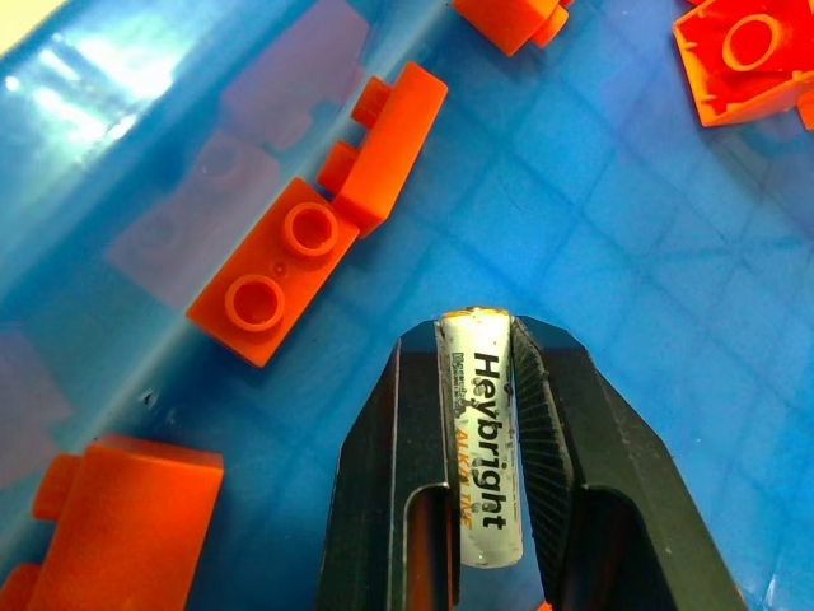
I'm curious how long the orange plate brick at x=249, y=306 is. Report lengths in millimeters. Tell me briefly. That's around 31 mm.
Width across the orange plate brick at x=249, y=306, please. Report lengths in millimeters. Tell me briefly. 16 mm, roughly.
